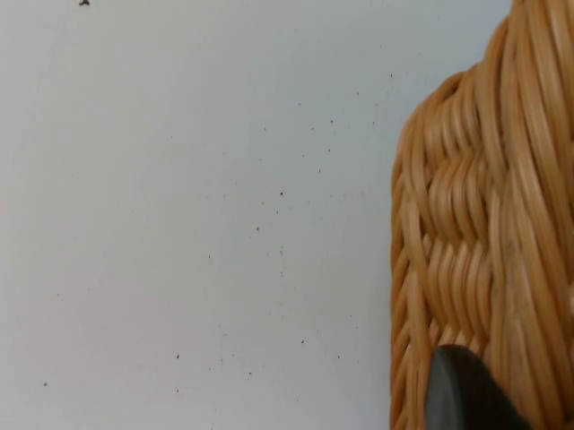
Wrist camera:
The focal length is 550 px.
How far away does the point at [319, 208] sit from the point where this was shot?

Around 27.9 cm.

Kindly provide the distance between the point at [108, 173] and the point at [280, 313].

Around 10.2 cm.

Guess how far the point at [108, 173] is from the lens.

Around 23.4 cm.

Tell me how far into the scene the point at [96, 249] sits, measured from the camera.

Around 22.8 cm.

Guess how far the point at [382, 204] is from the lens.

Around 30.0 cm.

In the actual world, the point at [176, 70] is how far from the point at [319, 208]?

Around 9.5 cm.

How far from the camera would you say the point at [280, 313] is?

Around 26.6 cm.

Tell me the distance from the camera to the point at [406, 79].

Around 31.7 cm.

